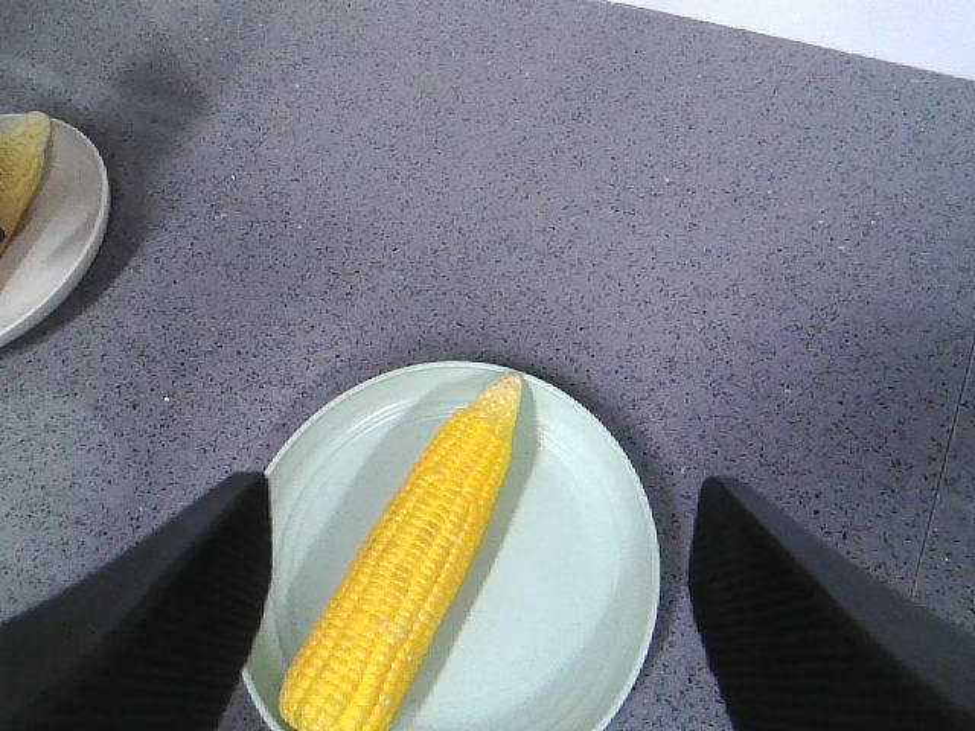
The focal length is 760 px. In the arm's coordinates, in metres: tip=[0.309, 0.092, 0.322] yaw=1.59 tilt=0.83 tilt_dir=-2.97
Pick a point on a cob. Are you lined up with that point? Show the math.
Cob: pixel (351, 676)
Going straight down, the gripper lands at: (559, 647)
Offset right in the picture: about -0.081 m
Offset up in the picture: about -0.014 m
Picture right, in the arm's axes = (cos(yaw), sin(yaw)) = (cos(1.59), sin(1.59)) = (-0.019, 1.000)
Picture up, in the arm's axes = (-sin(yaw), cos(yaw)) = (-1.000, -0.019)
Move = offset right * picture right + offset up * picture up = -0.081 * (-0.019, 1.000) + (-0.014) * (-1.000, -0.019) = (0.016, -0.081) m
Target = tip + move = (0.309, 0.092) + (0.016, -0.081) = (0.325, 0.011) m
Distance to move = sqrt(0.016^2 + (-0.081)^2) = 0.083 m
Lined up (within 0.02 m)? 0.083 >= 0.02, so no
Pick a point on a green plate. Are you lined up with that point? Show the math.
Green plate: pixel (543, 635)
Going straight down, the gripper lands at: (559, 647)
Offset right in the picture: about -0.007 m
Offset up in the picture: about 0.005 m
Picture right, in the arm's axes = (cos(yaw), sin(yaw)) = (cos(1.59), sin(1.59)) = (-0.019, 1.000)
Picture up, in the arm's axes = (-sin(yaw), cos(yaw)) = (-1.000, -0.019)
Move = offset right * picture right + offset up * picture up = -0.007 * (-0.019, 1.000) + 0.005 * (-1.000, -0.019) = (-0.005, -0.007) m
Target = tip + move = (0.309, 0.092) + (-0.005, -0.007) = (0.304, 0.085) m
Distance to move = sqrt((-0.005)^2 + (-0.007)^2) = 0.009 m
Lined up (within 0.02 m)? 0.009 < 0.02, so yes
